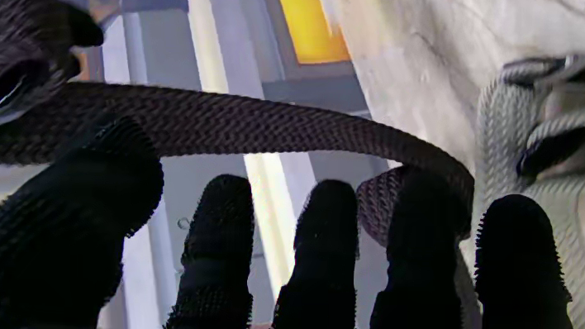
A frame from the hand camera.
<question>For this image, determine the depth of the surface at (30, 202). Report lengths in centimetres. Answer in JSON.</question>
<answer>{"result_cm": 7.2}</answer>
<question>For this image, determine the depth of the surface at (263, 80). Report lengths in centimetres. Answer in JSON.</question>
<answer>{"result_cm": 52.0}</answer>
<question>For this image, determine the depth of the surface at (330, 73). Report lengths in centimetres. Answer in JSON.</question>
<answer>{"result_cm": 54.1}</answer>
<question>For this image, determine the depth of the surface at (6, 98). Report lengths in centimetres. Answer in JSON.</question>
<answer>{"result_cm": 13.3}</answer>
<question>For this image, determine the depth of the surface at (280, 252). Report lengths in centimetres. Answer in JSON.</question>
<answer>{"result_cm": 43.7}</answer>
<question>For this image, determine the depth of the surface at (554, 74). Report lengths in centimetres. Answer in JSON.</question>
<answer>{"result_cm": 17.6}</answer>
